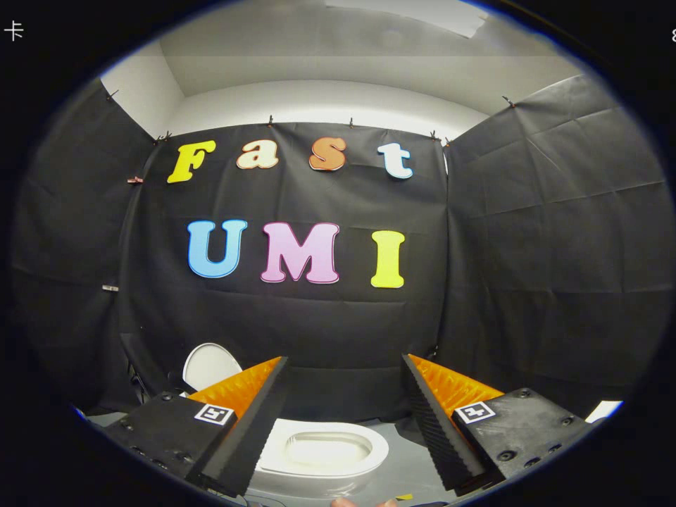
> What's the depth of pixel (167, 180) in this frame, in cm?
101.0
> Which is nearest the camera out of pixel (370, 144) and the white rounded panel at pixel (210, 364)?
white rounded panel at pixel (210, 364)
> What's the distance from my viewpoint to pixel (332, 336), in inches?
41.7
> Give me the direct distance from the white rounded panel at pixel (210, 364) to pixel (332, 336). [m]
0.666
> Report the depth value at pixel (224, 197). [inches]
41.9
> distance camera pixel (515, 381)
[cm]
60.2
